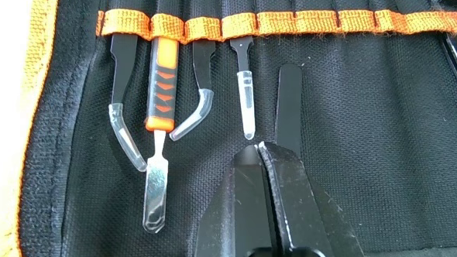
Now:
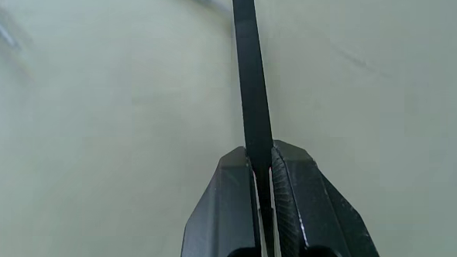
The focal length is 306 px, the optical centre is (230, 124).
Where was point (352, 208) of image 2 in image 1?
on the gripper
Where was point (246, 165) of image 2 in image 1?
on the gripper
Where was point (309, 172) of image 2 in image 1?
on the gripper
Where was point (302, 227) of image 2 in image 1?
on the gripper
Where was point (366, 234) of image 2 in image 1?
on the gripper
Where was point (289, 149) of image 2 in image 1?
on the gripper
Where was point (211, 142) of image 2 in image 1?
out of view
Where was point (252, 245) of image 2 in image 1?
on the gripper
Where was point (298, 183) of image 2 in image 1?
on the gripper
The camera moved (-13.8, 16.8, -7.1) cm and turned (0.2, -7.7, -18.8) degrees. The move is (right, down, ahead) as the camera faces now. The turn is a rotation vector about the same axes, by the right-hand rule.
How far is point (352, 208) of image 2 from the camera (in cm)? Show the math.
Same point in image 1: it moves with the camera, so can't triangulate
Depth by eye ~ 6.6 cm
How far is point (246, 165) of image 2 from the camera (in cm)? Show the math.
Same point in image 1: it moves with the camera, so can't triangulate
Depth by eye ~ 7.8 cm
